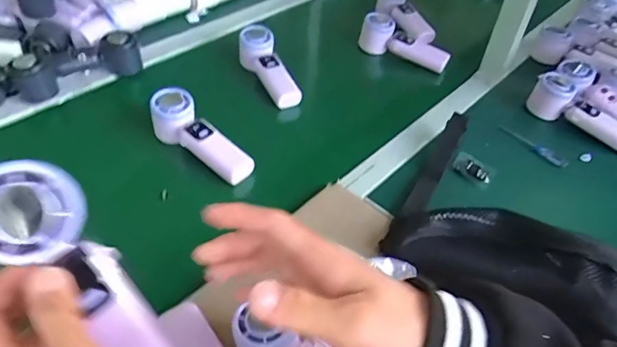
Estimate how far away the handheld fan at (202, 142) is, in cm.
61.9
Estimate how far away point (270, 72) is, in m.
0.74
